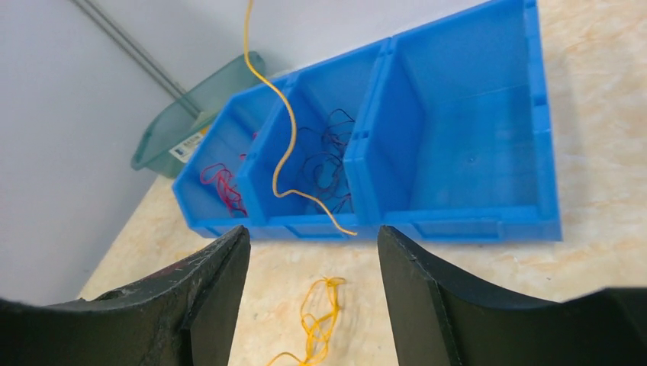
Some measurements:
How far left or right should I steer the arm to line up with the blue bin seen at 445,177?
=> 0.142m right.
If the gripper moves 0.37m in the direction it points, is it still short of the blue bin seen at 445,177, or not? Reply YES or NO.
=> NO.
